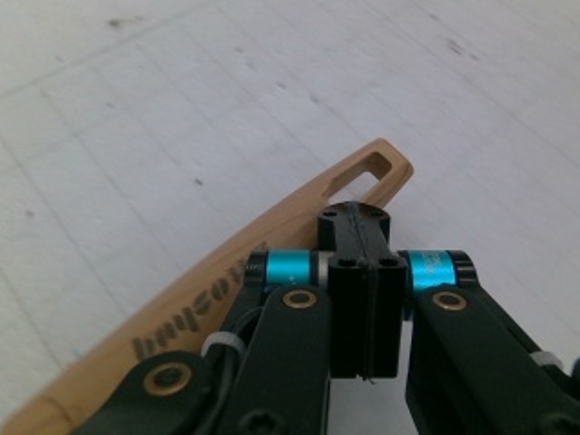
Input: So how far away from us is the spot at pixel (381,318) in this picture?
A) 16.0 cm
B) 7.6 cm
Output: B) 7.6 cm
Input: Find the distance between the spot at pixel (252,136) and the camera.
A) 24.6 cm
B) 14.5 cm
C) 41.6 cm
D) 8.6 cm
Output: B) 14.5 cm
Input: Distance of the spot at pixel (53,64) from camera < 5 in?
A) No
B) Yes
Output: A) No
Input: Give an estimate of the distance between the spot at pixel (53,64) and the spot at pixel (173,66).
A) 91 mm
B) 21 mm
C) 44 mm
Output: C) 44 mm
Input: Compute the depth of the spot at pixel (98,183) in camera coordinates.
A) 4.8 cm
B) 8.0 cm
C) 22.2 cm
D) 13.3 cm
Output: D) 13.3 cm
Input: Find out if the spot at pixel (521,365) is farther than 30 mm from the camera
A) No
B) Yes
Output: B) Yes
